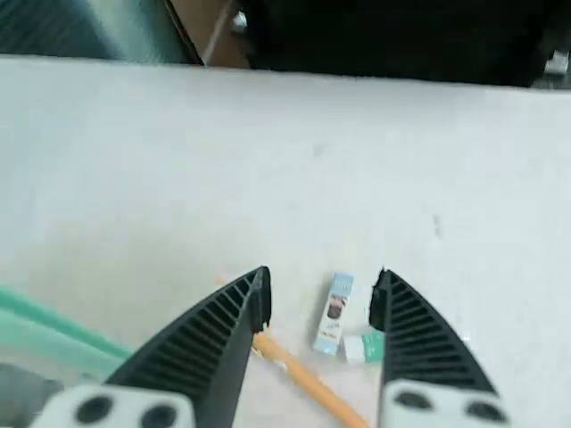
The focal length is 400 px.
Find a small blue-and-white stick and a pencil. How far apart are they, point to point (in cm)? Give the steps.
Small blue-and-white stick: pixel (335, 322), depth ≈ 29.9 cm
Pencil: pixel (308, 382), depth ≈ 28.4 cm
Gap in the image plane ≈ 4.3 cm
Depth gap = 29.9 − 28.4 = 1.5 cm
Total distance = √(gap in the image plane² + depth gap²) = √(4.3² + 1.5²) = 4.6 cm
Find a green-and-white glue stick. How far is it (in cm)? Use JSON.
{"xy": [359, 346], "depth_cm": 29.5}
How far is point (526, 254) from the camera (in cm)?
32.1
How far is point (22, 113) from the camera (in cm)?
49.9
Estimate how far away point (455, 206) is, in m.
0.35
